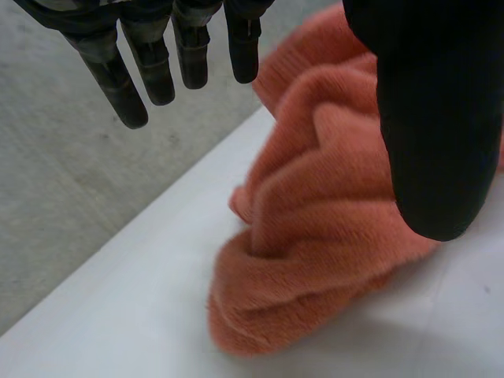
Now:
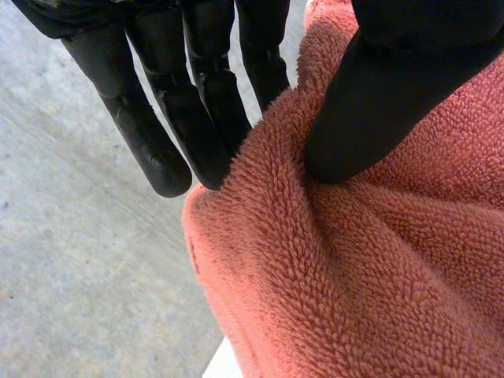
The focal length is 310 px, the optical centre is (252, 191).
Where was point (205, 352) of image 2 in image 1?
[32, 292]
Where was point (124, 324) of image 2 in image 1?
out of view
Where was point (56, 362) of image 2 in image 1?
out of view
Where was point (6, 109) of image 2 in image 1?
out of view
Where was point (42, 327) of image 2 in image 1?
out of view
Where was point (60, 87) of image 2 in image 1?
out of view
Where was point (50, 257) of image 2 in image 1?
out of view
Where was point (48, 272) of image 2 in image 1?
out of view
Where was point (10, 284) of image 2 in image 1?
out of view
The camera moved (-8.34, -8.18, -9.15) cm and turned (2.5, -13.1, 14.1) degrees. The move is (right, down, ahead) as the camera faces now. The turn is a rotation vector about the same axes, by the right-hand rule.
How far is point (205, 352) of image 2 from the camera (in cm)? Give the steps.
Same point in image 1: (32, 292)
Lens distortion: small
With the camera's turn undone = (32, 292) rotated by (-2.5, 13.1, -14.1) degrees = (150, 333)
Shift in x = 150 - 205 = -55 px
Pixels from centre = 150 - 252 = -102 px
Depth = (focal length * move right - pixels from centre * move ahead) / shift = (310 * (-8.34) - (-102) * (-9.15)) / (-55) = (-2585.4 - 933.3) / (-55) = -3518.7 / (-55) = 64.0 cm
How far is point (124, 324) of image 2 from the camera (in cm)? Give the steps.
Same point in image 1: out of view, so can't triangulate
Depth by eye: about 58.3 cm
